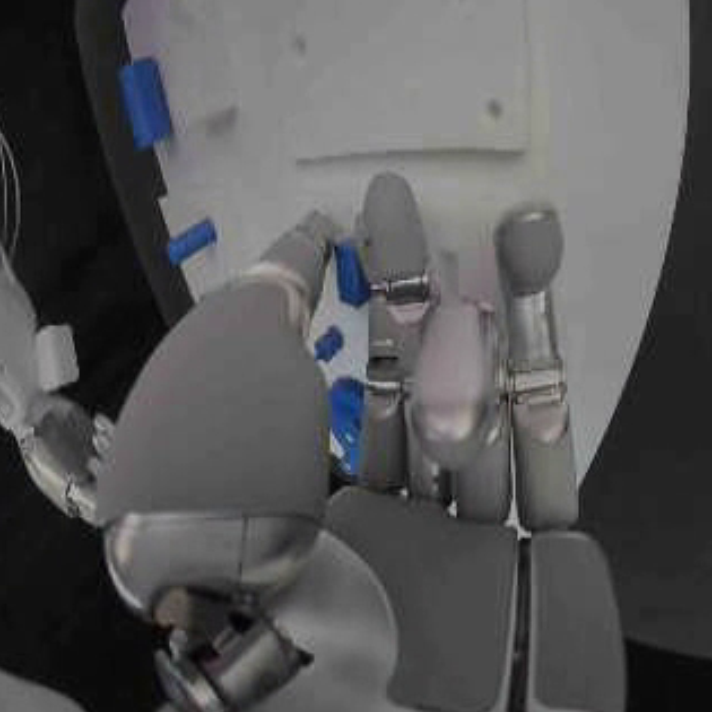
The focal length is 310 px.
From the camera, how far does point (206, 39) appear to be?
0.382 feet

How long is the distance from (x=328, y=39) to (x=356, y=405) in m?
0.165

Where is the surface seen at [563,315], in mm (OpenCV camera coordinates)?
(79, -11, 101)

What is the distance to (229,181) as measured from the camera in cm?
18.5

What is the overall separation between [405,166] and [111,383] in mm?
1154

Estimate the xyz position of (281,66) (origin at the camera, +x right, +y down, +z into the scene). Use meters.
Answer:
(-0.034, -0.103, 0.111)

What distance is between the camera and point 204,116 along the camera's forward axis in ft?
0.447

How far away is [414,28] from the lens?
7.5 cm

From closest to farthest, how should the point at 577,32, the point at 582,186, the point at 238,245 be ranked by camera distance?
the point at 577,32 → the point at 582,186 → the point at 238,245

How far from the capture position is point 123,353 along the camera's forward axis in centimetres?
89.5

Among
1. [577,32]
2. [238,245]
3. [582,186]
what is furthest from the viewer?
[238,245]

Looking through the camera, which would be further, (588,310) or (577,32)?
(588,310)

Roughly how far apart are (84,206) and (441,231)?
1.007 metres

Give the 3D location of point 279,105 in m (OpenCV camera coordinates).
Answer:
(-0.037, -0.094, 0.122)

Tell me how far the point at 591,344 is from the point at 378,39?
0.120 metres

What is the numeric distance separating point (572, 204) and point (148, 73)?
0.282 meters

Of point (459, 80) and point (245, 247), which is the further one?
point (245, 247)

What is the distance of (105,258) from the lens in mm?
739

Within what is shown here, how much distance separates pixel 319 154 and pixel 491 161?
73 millimetres

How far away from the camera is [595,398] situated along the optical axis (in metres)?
0.106

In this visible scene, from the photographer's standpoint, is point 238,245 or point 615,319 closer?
point 615,319

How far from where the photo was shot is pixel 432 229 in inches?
4.48

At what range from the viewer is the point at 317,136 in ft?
0.390
